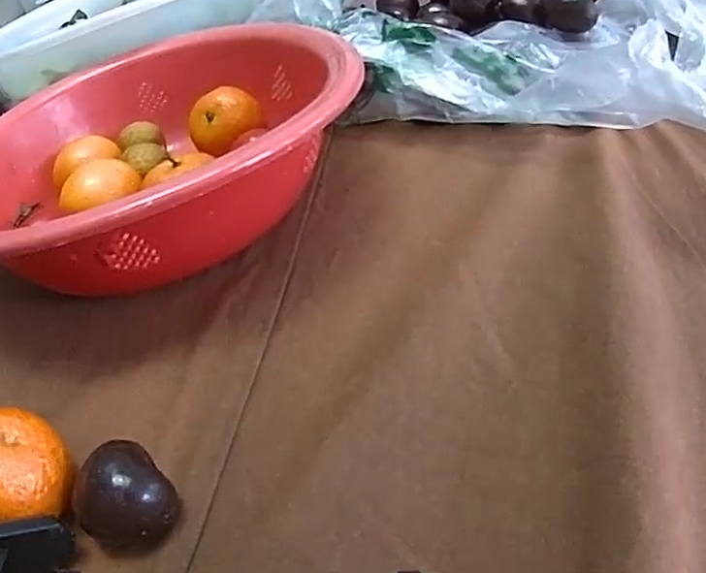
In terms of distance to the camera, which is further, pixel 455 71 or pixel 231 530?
pixel 455 71

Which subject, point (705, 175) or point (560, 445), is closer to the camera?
point (560, 445)

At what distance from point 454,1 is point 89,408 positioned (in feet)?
0.954

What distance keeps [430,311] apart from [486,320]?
0.72 inches

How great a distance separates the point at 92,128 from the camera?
0.297 meters

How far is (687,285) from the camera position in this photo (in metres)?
0.193

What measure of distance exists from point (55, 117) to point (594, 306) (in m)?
0.272

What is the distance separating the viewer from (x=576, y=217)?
0.222 m

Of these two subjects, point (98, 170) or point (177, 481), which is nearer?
point (177, 481)

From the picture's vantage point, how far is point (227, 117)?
27.4cm

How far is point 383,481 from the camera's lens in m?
0.147

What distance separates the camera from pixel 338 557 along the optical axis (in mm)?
131

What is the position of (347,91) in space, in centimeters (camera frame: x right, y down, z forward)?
(0.0, -6.9, 20.1)

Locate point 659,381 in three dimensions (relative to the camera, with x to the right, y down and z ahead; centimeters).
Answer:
(8.9, 2.1, 15.3)

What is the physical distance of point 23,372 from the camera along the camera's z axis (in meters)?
0.198

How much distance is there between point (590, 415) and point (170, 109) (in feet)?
0.859

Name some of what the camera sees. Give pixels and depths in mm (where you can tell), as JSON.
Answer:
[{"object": "white tub", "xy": [127, 12], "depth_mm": 285}, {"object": "clear plastic bag", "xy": [668, 48]}]

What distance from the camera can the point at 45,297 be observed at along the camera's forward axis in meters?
0.232
